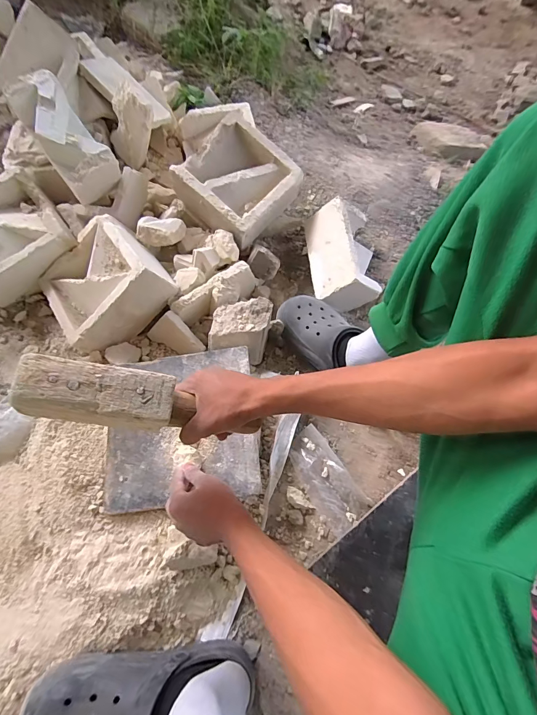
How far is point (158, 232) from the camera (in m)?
0.69
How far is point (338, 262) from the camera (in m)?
0.70
